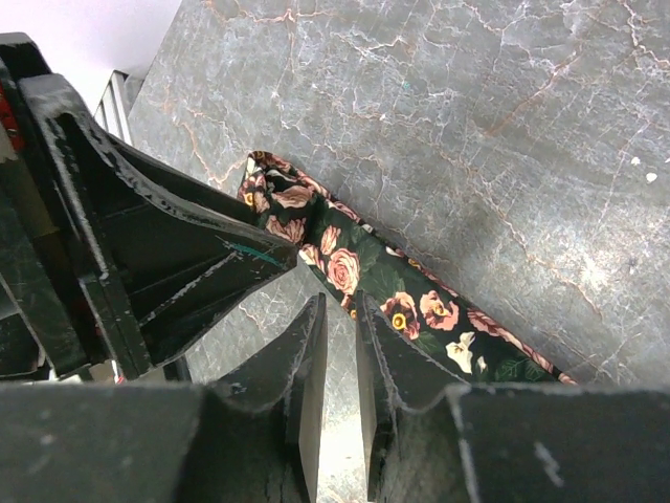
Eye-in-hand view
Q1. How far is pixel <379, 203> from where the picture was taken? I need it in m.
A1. 0.220 meters

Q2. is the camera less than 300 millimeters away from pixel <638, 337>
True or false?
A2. true

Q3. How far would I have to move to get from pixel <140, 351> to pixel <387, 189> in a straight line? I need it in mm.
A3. 128 millimeters

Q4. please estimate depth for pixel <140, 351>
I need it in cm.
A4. 15.5 centimeters

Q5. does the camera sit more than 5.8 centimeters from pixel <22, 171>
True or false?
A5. true

